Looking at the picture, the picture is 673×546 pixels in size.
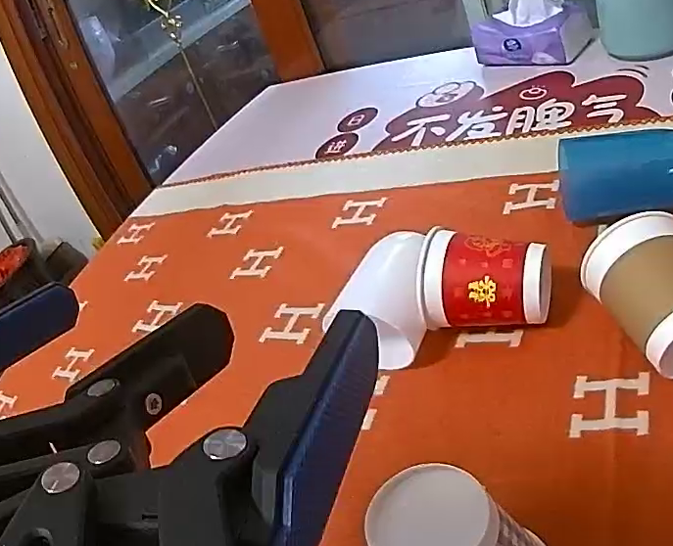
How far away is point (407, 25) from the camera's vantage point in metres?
0.915

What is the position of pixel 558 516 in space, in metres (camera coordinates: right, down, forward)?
(0.106, 0.131, 0.283)

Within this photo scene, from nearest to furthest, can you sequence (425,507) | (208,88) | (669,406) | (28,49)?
(425,507)
(669,406)
(28,49)
(208,88)

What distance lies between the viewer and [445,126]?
66.8cm

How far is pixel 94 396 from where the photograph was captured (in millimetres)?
123

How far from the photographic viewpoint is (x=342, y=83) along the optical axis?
91.6cm

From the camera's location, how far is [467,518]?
22.0 cm

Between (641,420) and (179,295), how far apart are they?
455mm

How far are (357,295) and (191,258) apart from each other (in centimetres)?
31.2

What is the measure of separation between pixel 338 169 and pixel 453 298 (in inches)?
13.32

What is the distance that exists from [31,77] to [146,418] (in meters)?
1.471

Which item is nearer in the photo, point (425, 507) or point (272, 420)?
point (272, 420)

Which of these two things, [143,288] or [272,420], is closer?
[272,420]

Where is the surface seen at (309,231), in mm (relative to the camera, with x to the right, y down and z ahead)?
(-28, -40, 602)

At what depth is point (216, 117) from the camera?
6.145 feet

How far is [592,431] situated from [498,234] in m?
0.210

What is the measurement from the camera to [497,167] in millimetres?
555

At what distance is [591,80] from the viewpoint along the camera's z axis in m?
0.620

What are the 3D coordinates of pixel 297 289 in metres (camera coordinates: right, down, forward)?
(-0.035, 0.015, 0.536)

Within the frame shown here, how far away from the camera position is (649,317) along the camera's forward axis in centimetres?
29.3

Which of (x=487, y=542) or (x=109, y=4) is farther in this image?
(x=109, y=4)

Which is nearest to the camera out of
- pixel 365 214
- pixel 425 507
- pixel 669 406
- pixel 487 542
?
pixel 487 542

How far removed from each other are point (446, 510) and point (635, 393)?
0.157m
